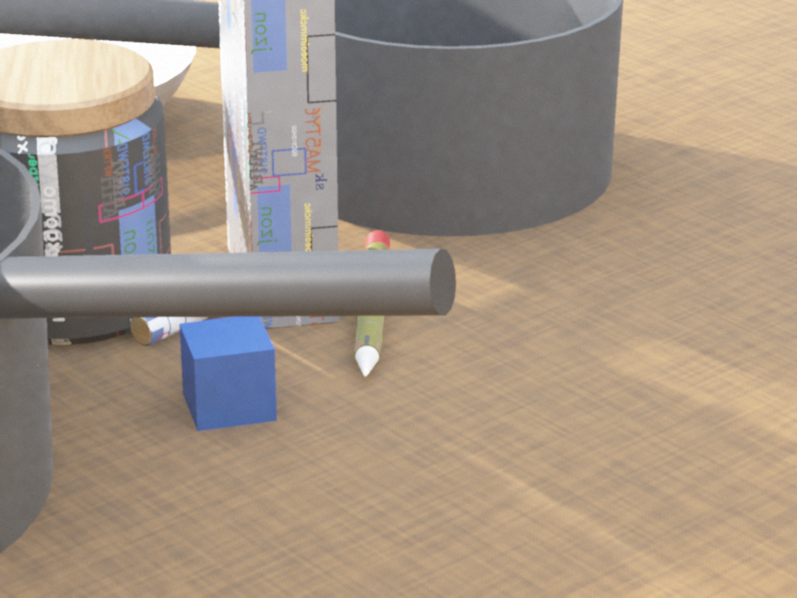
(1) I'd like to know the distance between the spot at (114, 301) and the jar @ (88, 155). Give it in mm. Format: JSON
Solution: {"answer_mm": 188}
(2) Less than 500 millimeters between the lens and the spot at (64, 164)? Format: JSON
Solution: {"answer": false}
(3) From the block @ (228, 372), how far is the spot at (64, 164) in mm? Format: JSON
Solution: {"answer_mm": 116}
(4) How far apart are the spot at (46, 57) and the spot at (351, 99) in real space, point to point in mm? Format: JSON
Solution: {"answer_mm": 155}
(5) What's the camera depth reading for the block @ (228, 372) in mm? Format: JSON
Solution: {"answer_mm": 955}
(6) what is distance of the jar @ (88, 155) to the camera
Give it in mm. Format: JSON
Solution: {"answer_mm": 990}
